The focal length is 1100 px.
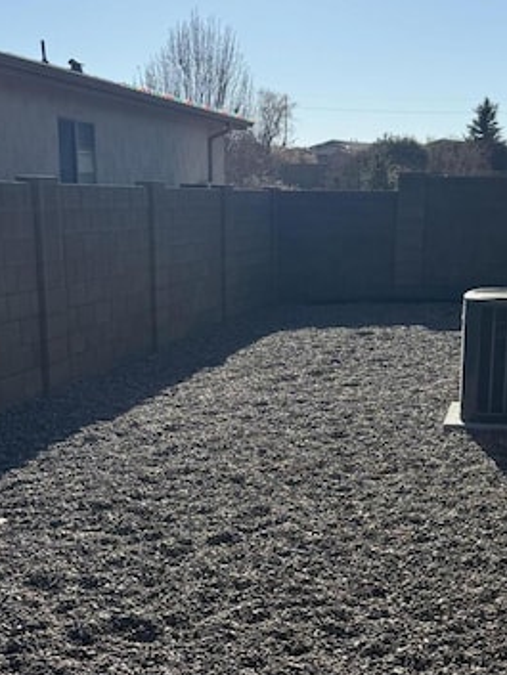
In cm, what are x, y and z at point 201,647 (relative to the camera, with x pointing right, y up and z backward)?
(-21, -125, -434)

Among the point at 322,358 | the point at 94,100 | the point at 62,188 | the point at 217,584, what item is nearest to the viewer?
the point at 217,584

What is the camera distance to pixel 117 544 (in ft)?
18.7

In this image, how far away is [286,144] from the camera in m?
61.4

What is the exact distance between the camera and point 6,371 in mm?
9269

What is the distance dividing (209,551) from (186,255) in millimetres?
8847

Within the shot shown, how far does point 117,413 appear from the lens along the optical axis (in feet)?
30.6

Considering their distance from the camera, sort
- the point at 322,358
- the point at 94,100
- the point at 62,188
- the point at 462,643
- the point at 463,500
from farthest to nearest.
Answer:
the point at 94,100 > the point at 322,358 > the point at 62,188 > the point at 463,500 > the point at 462,643

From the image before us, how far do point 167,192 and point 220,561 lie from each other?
8555mm

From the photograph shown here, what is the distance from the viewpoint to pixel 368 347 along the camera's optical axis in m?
13.6

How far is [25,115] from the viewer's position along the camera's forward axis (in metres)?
16.5

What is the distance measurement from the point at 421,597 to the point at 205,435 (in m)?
3.83

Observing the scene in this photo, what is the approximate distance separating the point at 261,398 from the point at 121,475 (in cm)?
304

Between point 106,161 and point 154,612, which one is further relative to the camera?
point 106,161

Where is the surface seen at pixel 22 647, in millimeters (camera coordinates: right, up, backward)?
(-932, -1239, -4337)

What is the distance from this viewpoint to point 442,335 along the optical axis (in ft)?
48.1

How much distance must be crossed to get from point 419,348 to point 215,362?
262 cm

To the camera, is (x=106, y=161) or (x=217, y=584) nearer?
(x=217, y=584)

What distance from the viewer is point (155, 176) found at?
71.9 ft

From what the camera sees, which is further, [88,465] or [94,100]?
[94,100]

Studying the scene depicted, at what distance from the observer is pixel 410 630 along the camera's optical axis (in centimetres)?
446

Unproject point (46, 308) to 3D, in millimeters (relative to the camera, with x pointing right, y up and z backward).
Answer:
(-1824, 232, -10017)

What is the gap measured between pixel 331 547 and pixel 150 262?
755 cm
